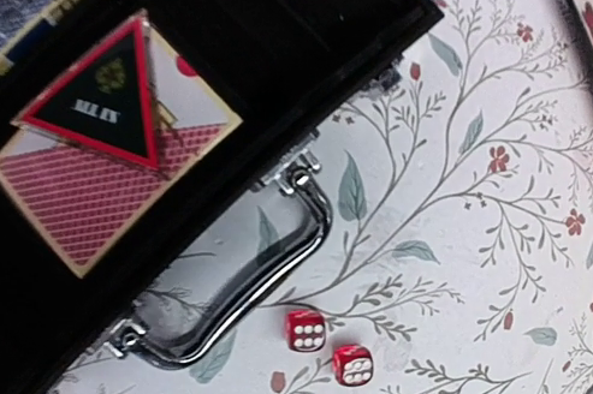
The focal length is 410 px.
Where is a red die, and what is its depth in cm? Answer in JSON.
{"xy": [306, 327], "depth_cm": 17.1}
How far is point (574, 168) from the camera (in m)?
0.219
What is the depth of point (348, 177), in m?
0.190
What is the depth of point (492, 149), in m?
0.206
